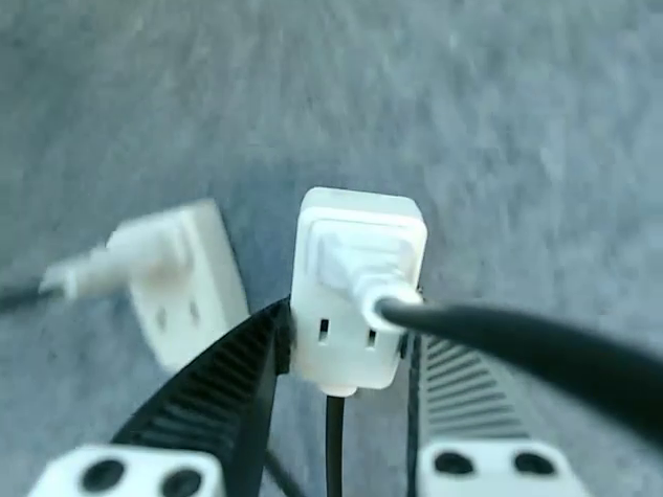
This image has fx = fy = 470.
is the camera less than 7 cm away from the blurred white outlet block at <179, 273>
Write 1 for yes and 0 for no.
0
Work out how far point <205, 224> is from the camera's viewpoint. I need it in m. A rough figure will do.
Approximately 0.16 m
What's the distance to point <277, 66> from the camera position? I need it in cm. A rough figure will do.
Approximately 17 cm
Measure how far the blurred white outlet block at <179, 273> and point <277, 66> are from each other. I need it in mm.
Approximately 80 mm
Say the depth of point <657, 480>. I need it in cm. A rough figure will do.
Approximately 15 cm
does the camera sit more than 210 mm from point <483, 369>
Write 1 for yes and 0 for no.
0
